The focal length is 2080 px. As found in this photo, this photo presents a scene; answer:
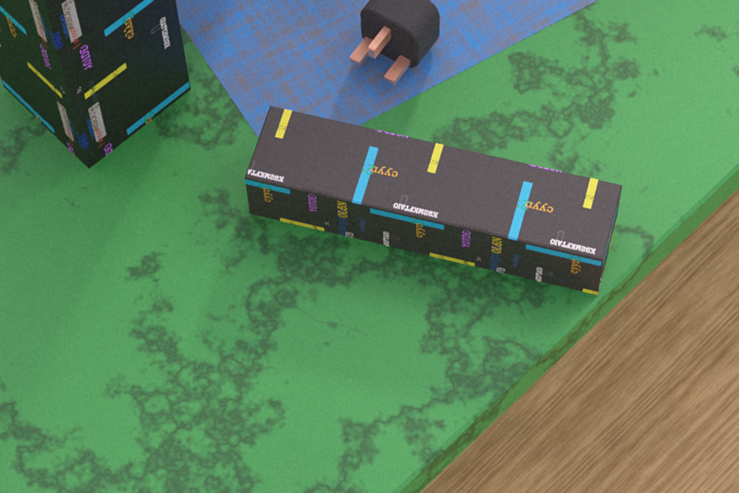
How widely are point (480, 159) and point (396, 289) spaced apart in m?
0.078

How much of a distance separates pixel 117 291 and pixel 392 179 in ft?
0.494

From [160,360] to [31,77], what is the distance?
0.159 meters

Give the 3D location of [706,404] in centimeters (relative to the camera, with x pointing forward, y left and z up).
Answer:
(191.6, -31.0, -14.6)

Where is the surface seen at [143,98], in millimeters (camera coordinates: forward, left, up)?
(1078, 117, 76)

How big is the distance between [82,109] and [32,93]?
46 mm

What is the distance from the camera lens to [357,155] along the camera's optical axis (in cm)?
104.2

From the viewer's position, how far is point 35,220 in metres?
1.072

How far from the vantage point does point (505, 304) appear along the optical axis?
1.044m

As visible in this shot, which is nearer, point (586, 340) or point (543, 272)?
point (543, 272)

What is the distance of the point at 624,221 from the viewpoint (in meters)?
1.065

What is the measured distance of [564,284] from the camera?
1044 millimetres

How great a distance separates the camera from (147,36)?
1.040 m

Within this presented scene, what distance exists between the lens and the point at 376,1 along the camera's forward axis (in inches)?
42.90

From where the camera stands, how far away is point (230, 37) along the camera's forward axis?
3.688 feet

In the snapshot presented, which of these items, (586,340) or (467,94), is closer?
(467,94)

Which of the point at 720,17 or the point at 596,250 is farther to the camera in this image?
the point at 720,17
